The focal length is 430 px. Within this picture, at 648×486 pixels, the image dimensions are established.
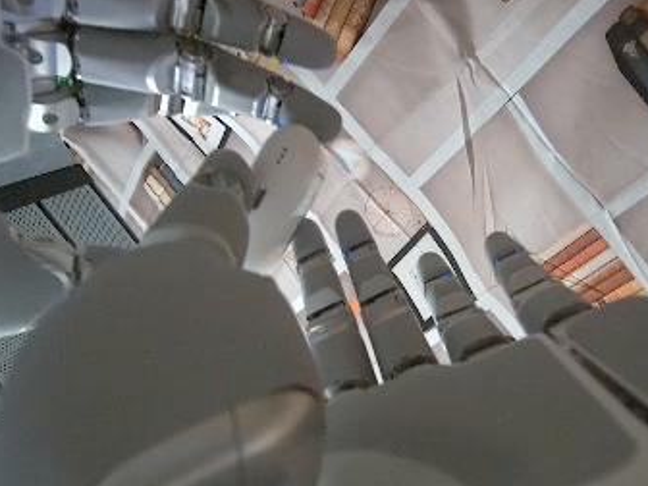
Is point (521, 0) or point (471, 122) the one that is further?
point (471, 122)

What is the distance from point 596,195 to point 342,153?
0.978 ft

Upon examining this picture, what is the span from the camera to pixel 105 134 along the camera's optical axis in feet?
2.636

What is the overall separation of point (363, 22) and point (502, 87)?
171 mm

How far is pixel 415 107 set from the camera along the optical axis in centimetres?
51.1

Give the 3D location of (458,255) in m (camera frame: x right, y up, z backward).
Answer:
(0.175, -0.015, -0.551)

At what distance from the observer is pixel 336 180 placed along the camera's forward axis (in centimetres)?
57.8

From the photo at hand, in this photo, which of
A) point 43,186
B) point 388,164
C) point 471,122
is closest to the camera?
point 471,122

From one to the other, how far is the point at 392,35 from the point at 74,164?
1473 mm

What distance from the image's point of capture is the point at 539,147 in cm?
46.0

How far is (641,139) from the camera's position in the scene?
0.416 metres

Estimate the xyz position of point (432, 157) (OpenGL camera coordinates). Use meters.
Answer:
(0.135, 0.097, -0.527)

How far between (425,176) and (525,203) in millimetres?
123

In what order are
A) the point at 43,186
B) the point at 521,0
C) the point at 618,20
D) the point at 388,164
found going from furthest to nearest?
the point at 43,186
the point at 388,164
the point at 521,0
the point at 618,20

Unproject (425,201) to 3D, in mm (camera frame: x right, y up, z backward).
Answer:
(132, 49, -552)

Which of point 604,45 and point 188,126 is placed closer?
point 604,45

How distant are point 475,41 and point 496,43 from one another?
0.074 feet

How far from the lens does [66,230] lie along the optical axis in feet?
4.834

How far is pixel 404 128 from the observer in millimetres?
524

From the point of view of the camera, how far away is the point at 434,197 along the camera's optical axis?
54.5 centimetres

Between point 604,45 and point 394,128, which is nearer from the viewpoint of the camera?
point 604,45

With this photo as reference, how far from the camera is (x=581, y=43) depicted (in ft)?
1.338
